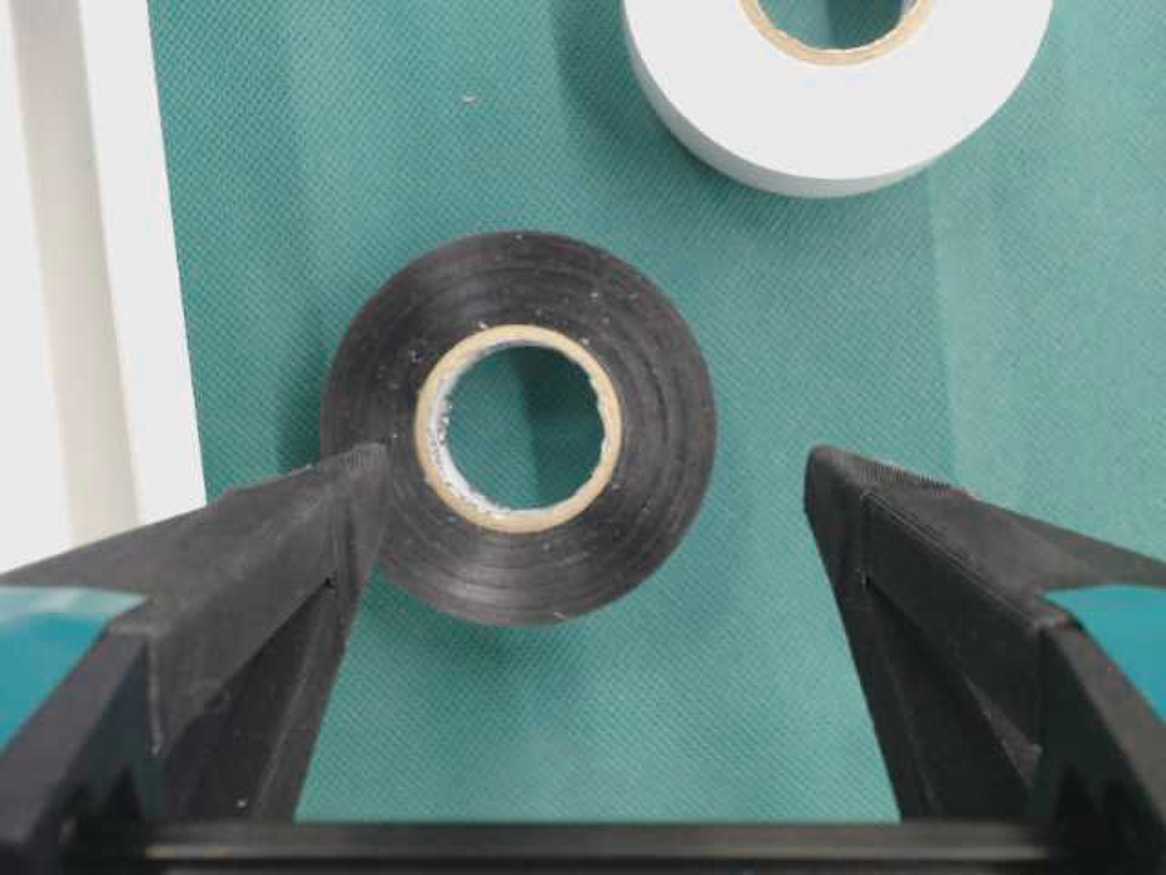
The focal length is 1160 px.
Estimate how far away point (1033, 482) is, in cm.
22.0
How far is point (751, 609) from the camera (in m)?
0.222
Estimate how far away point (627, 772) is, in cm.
22.2
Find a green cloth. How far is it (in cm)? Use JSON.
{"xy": [957, 323], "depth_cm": 22.0}
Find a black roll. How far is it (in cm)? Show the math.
Pixel: (536, 283)
Opposite edges: (432, 252), (615, 597)
Apparent size = √((615 − 432)² + (597 − 252)²) = 391 px
True size ≈ 6.9 cm
Distance from the camera = focal length × true size ÷ apparent size = 1160 × 6.9 ÷ 391 = 20.5 cm
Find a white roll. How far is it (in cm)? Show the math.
Pixel: (787, 117)
Opposite edges: (649, 98), (1006, 98)
Apparent size = 1006 − 649 = 357 px
True size ≈ 6.2 cm
Distance from the camera = focal length × true size ÷ apparent size = 1160 × 6.2 ÷ 357 = 20.1 cm
